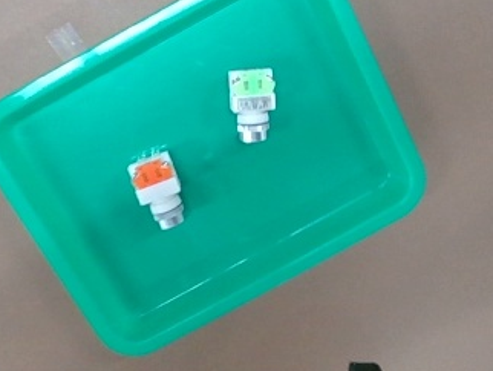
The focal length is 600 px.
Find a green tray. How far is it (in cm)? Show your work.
Location: (331, 236)
Edge pixels: (39, 246), (377, 61)
Size in pixels = sqrt((377 - 39)^2 + (246 - 61)^2) = 385 px
Actual size: about 33.5 cm
Depth = focal length * actual size / size in pixels = 600 * 33.5 / 385 = 52.2 cm
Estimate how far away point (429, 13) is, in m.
0.535
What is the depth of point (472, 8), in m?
0.538
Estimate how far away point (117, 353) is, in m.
0.575
